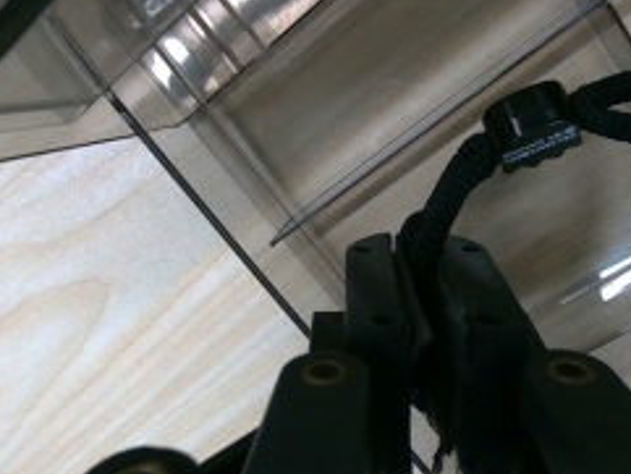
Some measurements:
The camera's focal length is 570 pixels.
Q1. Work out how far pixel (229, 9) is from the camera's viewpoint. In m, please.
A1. 0.124 metres.

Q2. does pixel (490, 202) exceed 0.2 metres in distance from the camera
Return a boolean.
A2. False

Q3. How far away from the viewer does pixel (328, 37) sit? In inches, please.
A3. 4.7 inches.

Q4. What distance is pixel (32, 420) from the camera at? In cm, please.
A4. 17.6 centimetres.

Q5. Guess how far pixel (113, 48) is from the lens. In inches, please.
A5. 3.4 inches.

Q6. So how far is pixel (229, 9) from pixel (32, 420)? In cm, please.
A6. 13.3 centimetres.

